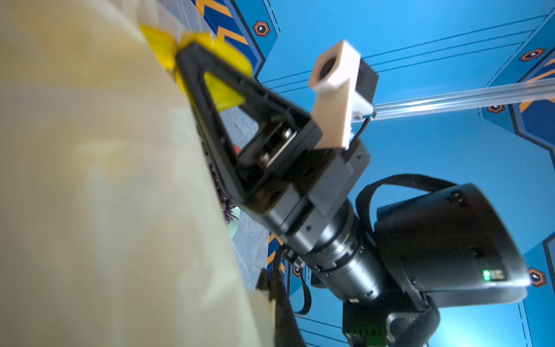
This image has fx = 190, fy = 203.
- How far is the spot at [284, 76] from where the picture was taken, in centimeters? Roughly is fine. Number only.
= 68
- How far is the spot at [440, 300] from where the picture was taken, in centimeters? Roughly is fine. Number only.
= 13
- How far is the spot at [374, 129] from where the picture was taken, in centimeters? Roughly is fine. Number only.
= 80
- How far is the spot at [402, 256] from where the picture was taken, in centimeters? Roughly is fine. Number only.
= 12
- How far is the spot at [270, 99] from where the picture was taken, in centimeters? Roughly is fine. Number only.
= 12
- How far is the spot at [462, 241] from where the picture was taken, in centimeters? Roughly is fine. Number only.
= 11
